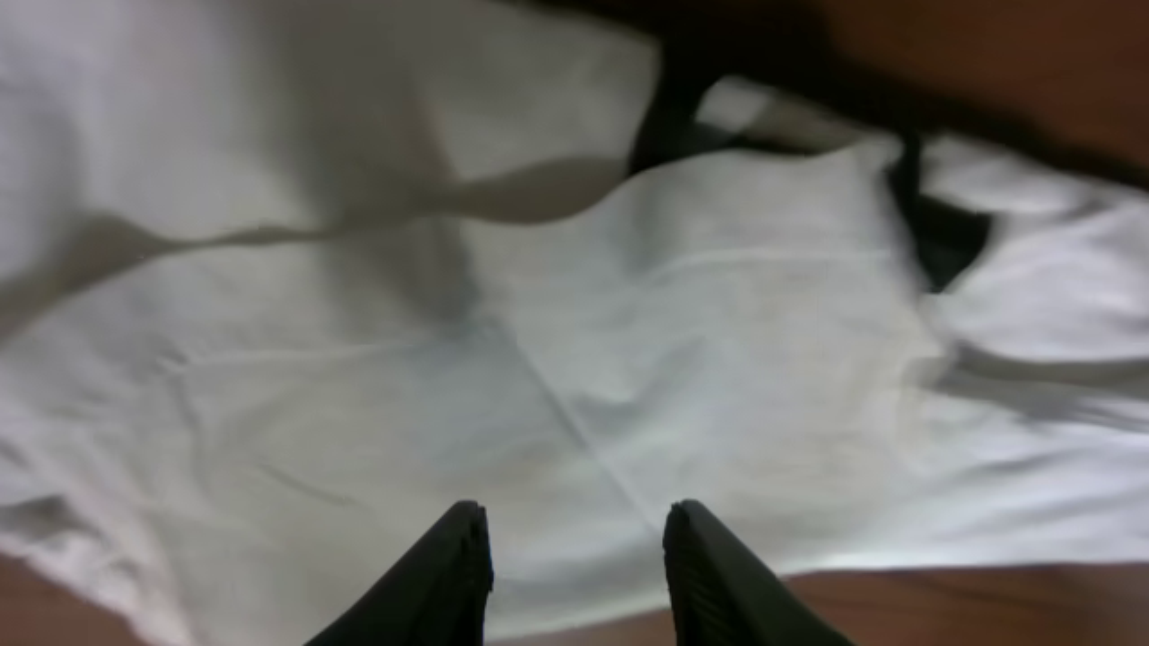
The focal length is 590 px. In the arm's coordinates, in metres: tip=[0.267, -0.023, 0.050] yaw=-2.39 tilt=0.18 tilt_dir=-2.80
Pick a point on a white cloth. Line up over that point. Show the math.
White cloth: pixel (365, 357)
Going straight down, the gripper lands at: (537, 343)
Offset right in the picture: about -0.042 m
Offset up in the picture: about -0.002 m
Picture right, in the arm's axes = (cos(yaw), sin(yaw)) = (cos(-2.39), sin(-2.39)) = (-0.731, -0.683)
Picture up, in the arm's axes = (-sin(yaw), cos(yaw)) = (0.683, -0.731)
Move = offset right * picture right + offset up * picture up = -0.042 * (-0.731, -0.683) + (-0.002) * (0.683, -0.731) = (0.029, 0.030) m
Target = tip + move = (0.267, -0.023) + (0.029, 0.030) = (0.296, 0.007) m
Length of the move = sqrt(0.029^2 + 0.030^2) = 0.042 m
Already lined up (within 0.02 m)? 0.042 >= 0.02, so no
